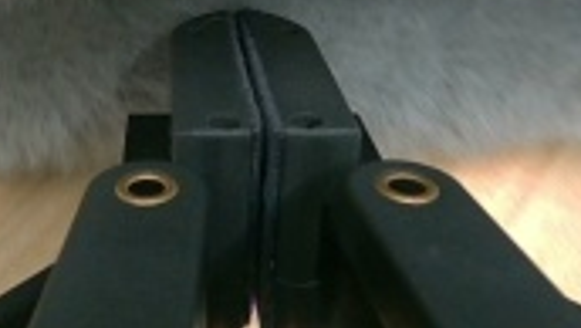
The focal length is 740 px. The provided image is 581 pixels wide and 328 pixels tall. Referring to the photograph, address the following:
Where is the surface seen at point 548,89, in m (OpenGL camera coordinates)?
(0.041, 0.012, -0.123)

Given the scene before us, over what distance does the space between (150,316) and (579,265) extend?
102 mm

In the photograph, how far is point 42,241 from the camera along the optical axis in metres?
0.114

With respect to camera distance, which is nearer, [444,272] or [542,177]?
[444,272]

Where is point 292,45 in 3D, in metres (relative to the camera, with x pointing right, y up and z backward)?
(0.000, 0.016, -0.100)

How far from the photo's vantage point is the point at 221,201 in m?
0.082

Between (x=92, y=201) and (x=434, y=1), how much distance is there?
0.066 metres

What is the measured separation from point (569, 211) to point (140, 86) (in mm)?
84

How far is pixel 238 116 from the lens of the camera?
0.271ft

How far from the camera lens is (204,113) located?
0.083 metres

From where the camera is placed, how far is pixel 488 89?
0.120m

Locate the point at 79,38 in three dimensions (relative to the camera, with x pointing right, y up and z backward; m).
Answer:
(-0.030, 0.017, -0.099)

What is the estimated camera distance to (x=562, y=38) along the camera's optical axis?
11.9 cm

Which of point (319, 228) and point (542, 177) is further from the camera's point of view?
point (542, 177)

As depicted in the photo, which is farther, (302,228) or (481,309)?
(302,228)

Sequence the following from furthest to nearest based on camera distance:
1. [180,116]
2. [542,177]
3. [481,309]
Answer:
[542,177], [180,116], [481,309]

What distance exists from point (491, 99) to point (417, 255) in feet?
0.197

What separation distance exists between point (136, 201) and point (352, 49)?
0.054m

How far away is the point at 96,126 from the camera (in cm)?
10.2

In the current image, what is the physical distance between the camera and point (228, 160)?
0.265 ft

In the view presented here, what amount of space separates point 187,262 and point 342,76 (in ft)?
0.191

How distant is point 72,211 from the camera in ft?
0.361

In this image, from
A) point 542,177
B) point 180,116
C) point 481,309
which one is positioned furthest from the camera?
point 542,177
